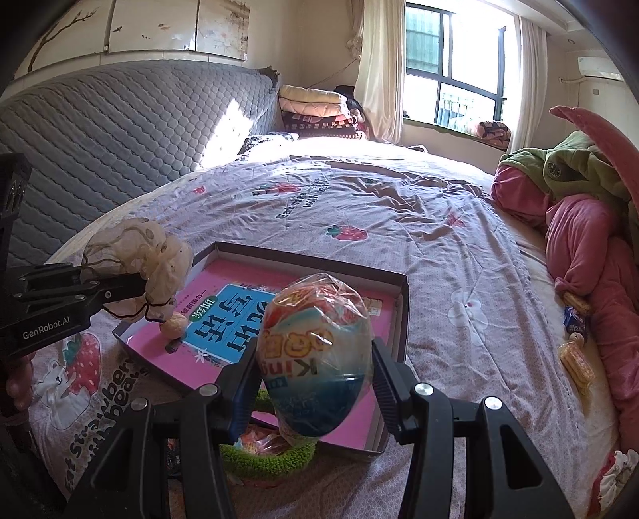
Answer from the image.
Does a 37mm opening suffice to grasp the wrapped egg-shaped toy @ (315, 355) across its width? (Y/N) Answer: N.
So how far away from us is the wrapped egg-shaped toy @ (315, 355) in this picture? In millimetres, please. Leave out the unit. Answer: 86
